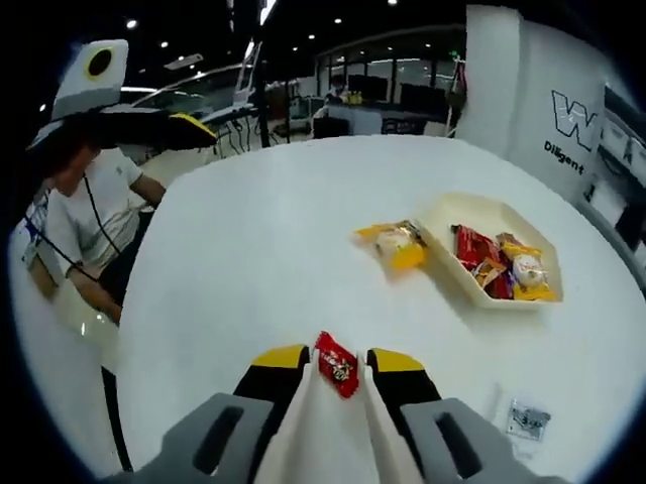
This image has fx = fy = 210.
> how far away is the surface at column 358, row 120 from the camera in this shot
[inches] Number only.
81.0
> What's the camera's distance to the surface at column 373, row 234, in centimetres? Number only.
22.4
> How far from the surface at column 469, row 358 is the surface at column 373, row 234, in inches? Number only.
6.1
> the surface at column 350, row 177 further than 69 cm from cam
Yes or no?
no
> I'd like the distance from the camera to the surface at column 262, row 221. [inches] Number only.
10.5
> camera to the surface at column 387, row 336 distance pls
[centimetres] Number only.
15.3
